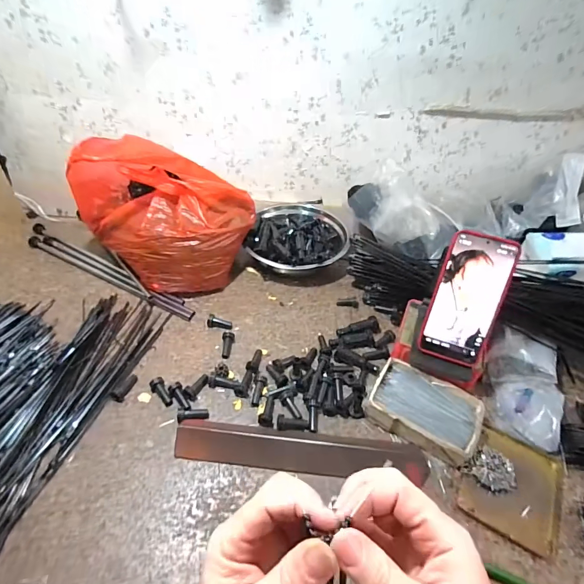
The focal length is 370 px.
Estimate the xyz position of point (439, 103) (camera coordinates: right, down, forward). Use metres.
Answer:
(0.261, -0.332, 0.660)

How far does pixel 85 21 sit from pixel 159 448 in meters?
0.657

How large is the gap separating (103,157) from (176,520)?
1.479ft

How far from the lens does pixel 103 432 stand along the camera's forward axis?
45.4 cm

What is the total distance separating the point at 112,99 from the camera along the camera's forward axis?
2.210 feet

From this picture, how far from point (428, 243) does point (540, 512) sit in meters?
0.424

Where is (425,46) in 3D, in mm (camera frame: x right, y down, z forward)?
(216, -397, 604)

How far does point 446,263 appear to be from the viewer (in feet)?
1.543

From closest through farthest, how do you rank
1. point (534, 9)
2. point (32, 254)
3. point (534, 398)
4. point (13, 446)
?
point (13, 446)
point (534, 398)
point (534, 9)
point (32, 254)

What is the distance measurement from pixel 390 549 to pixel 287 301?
44.6cm

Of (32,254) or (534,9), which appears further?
(32,254)

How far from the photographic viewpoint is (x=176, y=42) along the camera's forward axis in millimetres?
604

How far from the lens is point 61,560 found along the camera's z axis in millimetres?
362

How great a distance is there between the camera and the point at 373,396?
18.56 inches

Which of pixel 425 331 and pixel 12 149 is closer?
pixel 425 331

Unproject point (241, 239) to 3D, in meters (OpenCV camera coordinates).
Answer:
(-0.085, -0.089, 0.636)

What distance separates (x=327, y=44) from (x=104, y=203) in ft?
1.492

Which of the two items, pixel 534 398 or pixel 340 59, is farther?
pixel 340 59

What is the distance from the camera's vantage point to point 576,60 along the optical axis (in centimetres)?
60.7

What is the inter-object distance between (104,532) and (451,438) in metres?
0.397

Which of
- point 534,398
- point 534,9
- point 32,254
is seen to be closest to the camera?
point 534,398

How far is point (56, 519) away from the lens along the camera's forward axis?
0.385 meters

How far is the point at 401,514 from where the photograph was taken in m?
0.202
